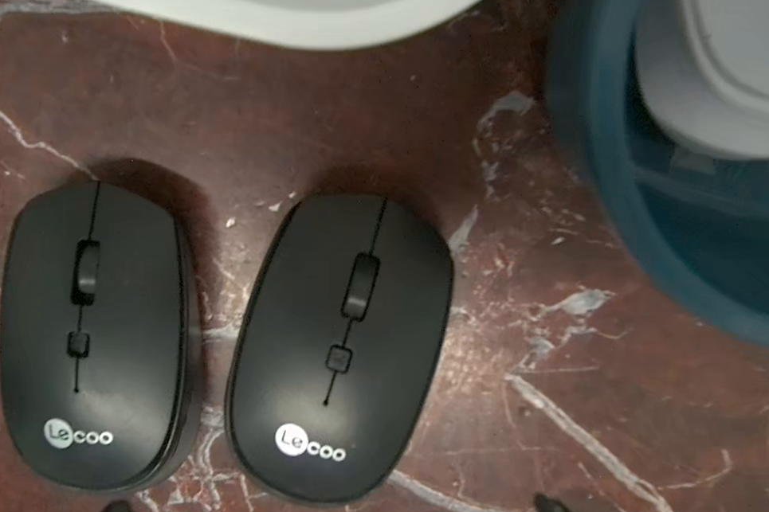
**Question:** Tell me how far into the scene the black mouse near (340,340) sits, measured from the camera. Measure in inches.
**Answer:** About 6.0 in.

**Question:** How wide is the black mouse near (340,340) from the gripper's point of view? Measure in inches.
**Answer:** I'd put it at 2.2 in.

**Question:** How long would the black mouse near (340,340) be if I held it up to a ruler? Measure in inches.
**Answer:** close to 3.4 in

